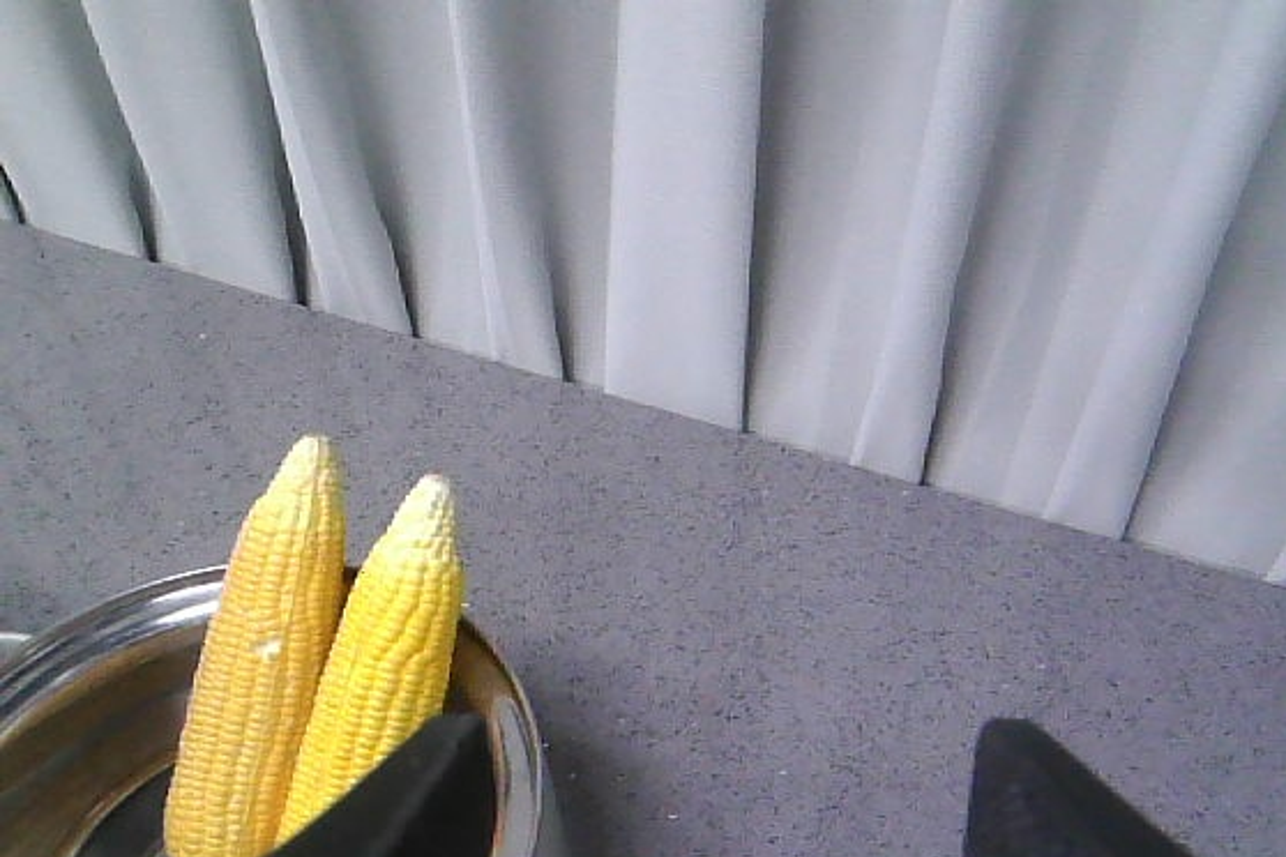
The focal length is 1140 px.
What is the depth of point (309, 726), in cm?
44.9
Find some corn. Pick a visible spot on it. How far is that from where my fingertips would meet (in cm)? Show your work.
Where the fingertips would meet: at (737, 801), depth: about 12.0 cm
Corn: at (268, 634), depth: about 44.2 cm
Forward = object depth - fingertip depth = 44.2 - 12.0 = 32.2 cm
Right of the fingertips: about -18.0 cm
Down from the fingertips: about 1.5 cm
Straight-line distance = sqrt(forward^2 + right^2 + down^2) = sqrt(32.2^2 + (-18.0)^2 + 1.5^2) = 36.9 cm
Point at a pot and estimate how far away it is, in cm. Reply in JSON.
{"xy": [95, 689], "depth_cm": 47.0}
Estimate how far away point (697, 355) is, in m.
0.72
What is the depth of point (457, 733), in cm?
10.9
